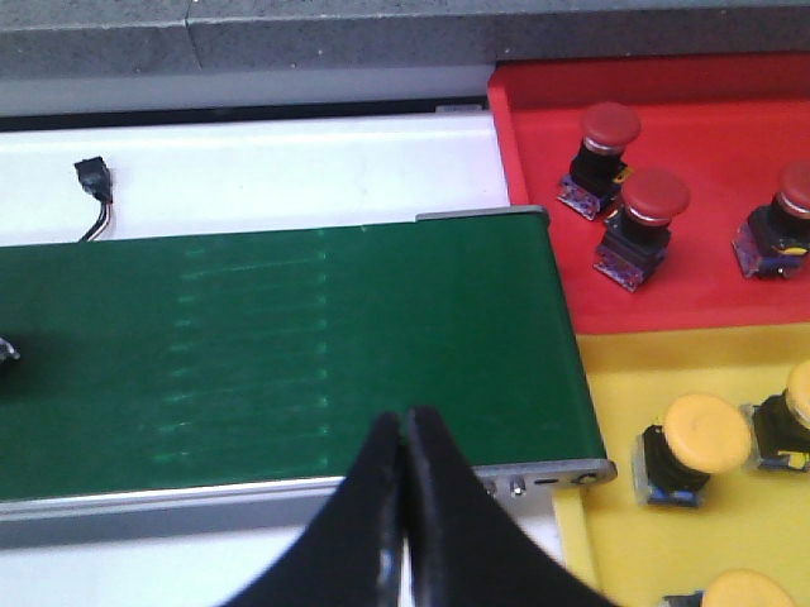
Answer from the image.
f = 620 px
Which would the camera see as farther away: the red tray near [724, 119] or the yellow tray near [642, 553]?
The red tray
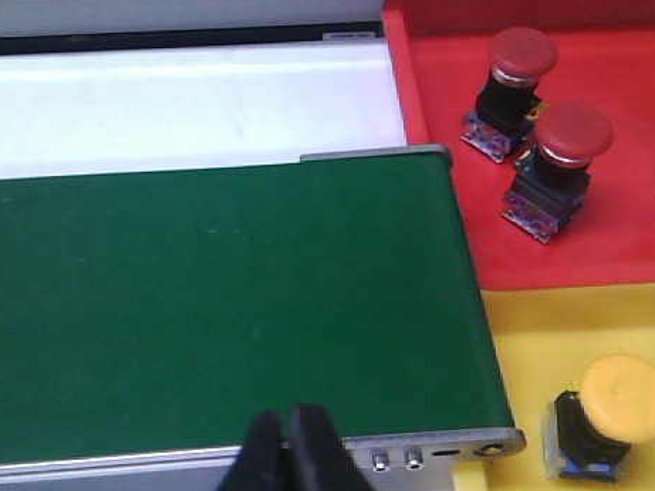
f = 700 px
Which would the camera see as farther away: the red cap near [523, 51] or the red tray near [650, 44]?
The red tray
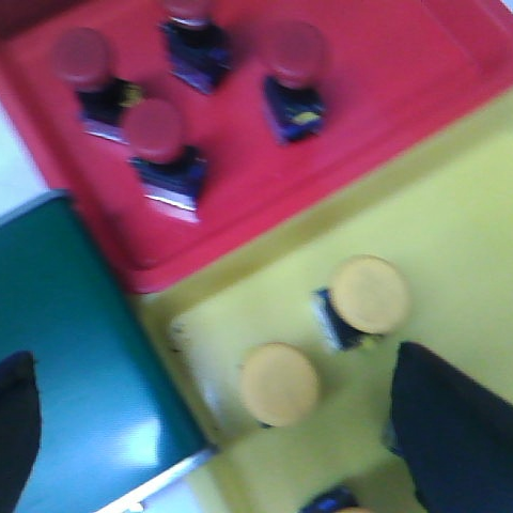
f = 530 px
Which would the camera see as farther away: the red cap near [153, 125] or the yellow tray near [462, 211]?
The yellow tray
